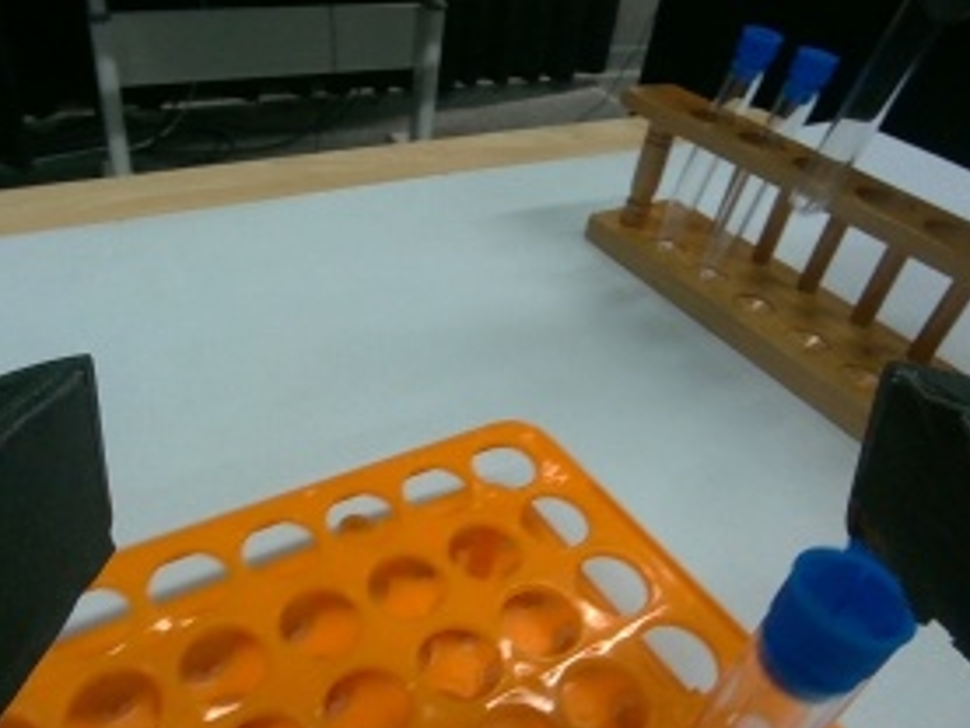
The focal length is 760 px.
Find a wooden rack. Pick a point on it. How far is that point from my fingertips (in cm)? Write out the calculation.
Where the fingertips would meet: at (471, 409), depth ≈ 11.4 cm
Wooden rack: at (817, 337), depth ≈ 34.7 cm
Forward = object depth - fingertip depth = 34.7 - 11.4 = 23.3 cm
Right of the fingertips ≈ 17.9 cm
Down from the fingertips ≈ -1.7 cm
Total distance = √(forward² + right² + down²) = √(23.3² + 17.9² + (-1.7)²) = 29.4 cm
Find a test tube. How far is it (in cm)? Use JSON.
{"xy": [758, 43], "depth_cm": 32.8}
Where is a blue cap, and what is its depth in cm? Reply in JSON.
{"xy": [835, 628], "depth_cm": 10.0}
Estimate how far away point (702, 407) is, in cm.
32.1
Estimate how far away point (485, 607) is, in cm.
17.6
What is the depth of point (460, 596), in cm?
17.8
